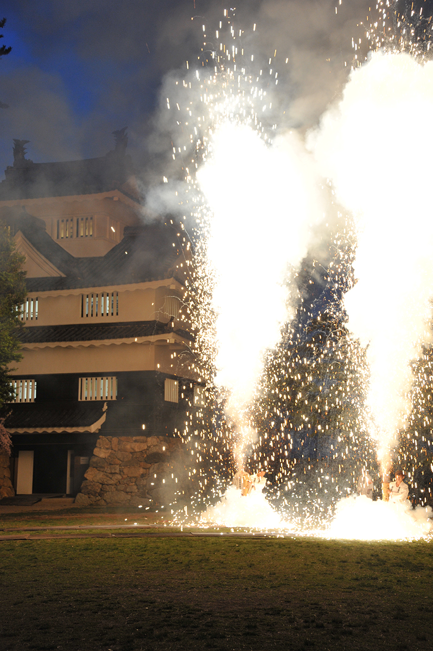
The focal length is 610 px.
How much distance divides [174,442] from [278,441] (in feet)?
13.5

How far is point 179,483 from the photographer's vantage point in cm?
2283

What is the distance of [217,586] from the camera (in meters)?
7.74

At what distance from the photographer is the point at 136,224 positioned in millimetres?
29062

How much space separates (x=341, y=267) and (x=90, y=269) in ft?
37.8

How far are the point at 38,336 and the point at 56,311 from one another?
125 cm

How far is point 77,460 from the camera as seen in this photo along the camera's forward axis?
24422 millimetres

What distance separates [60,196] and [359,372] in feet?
51.2

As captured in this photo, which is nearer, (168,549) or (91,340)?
(168,549)

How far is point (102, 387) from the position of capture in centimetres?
2403

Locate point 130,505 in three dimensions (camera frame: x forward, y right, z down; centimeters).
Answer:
(2173, -308, 646)

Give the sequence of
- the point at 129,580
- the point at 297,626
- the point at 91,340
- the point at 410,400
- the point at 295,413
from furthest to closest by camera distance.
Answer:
the point at 91,340 → the point at 295,413 → the point at 410,400 → the point at 129,580 → the point at 297,626

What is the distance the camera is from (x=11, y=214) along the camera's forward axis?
2691 centimetres

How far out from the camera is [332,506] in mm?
16344

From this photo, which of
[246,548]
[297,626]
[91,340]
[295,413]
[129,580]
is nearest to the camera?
[297,626]

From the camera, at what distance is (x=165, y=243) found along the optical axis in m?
25.4

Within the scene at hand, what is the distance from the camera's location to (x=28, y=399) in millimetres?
24781

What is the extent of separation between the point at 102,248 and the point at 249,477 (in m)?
13.8

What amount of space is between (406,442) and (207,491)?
9726 millimetres

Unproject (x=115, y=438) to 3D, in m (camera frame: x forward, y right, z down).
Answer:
(23.02, -3.83, 4.27)

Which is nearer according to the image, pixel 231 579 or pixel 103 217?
pixel 231 579

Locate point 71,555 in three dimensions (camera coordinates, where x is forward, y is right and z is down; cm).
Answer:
(1023, -243, 388)
